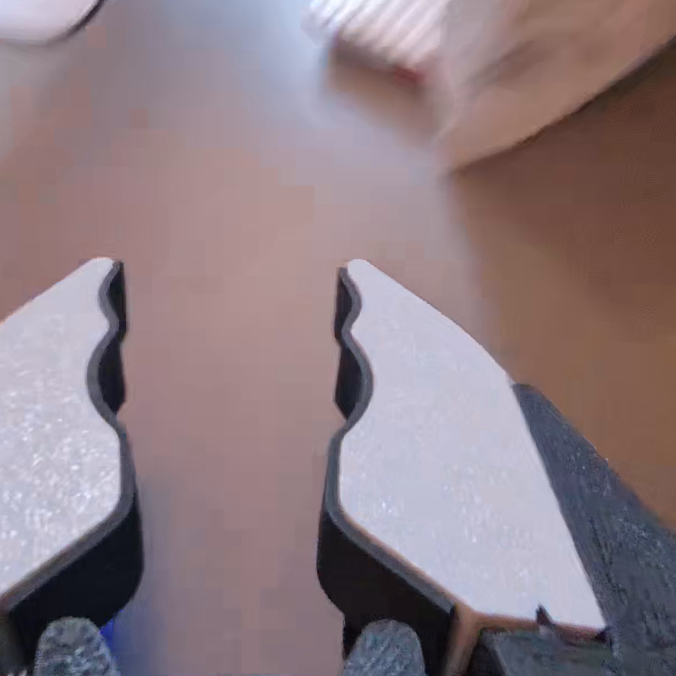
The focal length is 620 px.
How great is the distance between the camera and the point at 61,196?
0.934 ft

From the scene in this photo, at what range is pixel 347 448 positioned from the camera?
0.083m

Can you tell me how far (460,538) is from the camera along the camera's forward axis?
0.075 meters

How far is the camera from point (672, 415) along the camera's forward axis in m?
0.221

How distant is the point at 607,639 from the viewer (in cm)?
6.8

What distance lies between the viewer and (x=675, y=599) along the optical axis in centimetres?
7.3

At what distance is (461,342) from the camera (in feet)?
0.349

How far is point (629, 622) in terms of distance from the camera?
7.0 cm

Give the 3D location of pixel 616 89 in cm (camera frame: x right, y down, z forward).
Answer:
(10.3, -9.7, 25.5)

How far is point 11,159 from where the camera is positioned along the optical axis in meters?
0.297
